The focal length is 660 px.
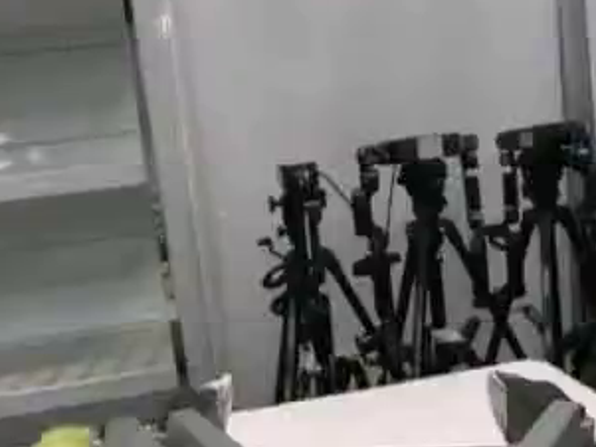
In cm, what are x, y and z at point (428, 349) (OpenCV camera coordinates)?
(27.0, 25.8, 132.4)

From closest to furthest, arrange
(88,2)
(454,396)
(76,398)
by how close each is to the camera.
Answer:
(454,396), (76,398), (88,2)

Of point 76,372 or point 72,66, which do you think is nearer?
point 76,372

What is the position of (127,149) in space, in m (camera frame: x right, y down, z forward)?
(-0.385, -0.167, 1.544)

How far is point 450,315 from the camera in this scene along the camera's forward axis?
143.0 cm

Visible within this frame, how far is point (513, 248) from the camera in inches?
57.54

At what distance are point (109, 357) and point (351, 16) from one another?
1.046 metres

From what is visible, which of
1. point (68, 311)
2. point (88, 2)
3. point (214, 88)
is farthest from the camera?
point (214, 88)

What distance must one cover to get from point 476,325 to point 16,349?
99.8cm

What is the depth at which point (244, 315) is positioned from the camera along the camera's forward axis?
1.705 metres

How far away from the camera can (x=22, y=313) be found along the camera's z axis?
150.9cm

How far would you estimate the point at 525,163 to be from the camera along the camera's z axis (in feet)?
4.521

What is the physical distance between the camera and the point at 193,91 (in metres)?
1.694

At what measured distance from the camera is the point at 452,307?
4.732 ft

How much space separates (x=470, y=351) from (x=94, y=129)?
97.5 cm

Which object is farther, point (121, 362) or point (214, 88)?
point (214, 88)

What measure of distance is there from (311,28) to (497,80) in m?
0.529

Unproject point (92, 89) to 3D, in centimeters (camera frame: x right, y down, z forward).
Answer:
(-46.0, -29.9, 153.5)

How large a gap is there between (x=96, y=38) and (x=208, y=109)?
31.4 centimetres

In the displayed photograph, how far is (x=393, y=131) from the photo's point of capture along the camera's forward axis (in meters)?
1.767

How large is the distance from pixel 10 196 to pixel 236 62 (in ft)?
2.466

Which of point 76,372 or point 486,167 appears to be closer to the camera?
point 76,372

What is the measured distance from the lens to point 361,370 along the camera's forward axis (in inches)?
49.41
